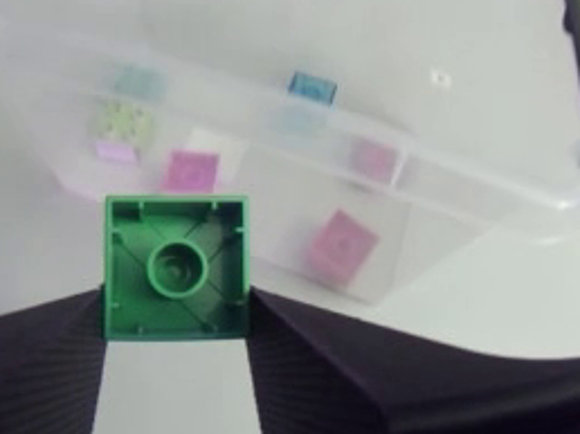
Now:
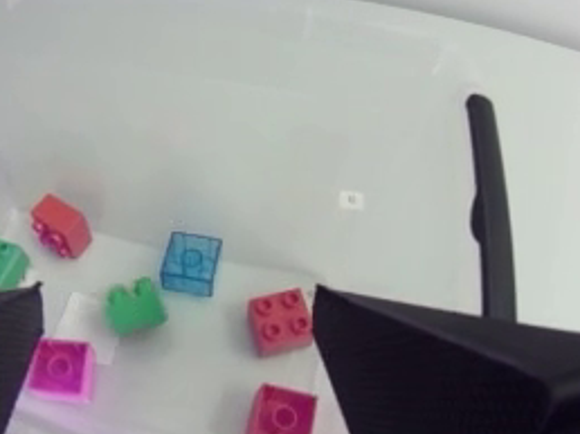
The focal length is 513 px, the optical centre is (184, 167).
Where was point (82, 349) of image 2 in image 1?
[213, 162]
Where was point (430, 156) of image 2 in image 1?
[522, 9]
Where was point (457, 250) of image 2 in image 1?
[549, 49]
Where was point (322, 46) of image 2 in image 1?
out of view
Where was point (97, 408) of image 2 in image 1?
hidden
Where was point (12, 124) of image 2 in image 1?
out of view
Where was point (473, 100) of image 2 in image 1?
out of view
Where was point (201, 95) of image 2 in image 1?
out of view
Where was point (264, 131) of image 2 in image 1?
out of view
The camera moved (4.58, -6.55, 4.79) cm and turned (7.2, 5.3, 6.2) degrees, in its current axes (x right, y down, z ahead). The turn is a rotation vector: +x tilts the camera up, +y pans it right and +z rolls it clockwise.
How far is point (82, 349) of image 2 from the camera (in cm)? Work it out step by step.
In image 1: (213, 162)
Lens distortion: too large to triangulate
Estimated depth: about 27.1 cm
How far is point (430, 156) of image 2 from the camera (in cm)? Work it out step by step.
In image 1: (522, 9)
Lens distortion: too large to triangulate
Estimated depth: about 18.7 cm
